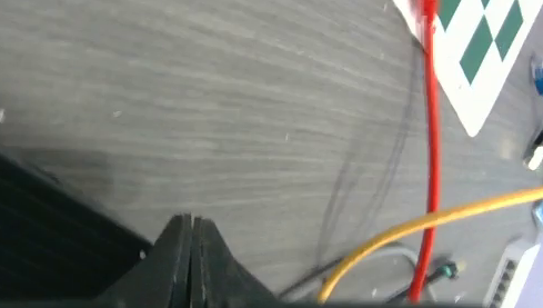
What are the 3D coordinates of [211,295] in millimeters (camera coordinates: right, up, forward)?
(-11, -25, 83)

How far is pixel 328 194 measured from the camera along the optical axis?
0.877 feet

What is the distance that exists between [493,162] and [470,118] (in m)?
0.108

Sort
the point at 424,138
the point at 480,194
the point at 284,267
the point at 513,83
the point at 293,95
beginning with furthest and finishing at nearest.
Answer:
1. the point at 480,194
2. the point at 513,83
3. the point at 424,138
4. the point at 284,267
5. the point at 293,95

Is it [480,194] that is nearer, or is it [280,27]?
[280,27]

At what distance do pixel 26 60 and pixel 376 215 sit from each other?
24.9cm

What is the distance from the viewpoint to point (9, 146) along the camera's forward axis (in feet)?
0.411

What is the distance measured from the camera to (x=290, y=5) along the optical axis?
0.645 ft

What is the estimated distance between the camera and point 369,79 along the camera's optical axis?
0.261m

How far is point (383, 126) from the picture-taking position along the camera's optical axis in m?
0.290

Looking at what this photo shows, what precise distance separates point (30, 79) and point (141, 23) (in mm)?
39

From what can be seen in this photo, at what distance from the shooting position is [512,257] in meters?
0.633

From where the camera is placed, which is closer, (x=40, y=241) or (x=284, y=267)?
(x=40, y=241)

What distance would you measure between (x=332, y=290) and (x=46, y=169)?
220mm

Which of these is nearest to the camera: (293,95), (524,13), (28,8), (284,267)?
(28,8)

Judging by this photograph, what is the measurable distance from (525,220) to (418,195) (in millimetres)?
382

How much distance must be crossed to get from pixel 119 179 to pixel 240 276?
8.0 cm

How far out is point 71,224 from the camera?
13.7 cm

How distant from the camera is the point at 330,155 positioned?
0.842ft

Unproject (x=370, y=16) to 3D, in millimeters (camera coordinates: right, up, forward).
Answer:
(46, 66, 243)

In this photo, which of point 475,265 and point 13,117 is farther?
point 475,265

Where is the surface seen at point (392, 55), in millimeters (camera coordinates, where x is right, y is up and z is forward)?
(63, 53, 271)

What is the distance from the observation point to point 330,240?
287mm
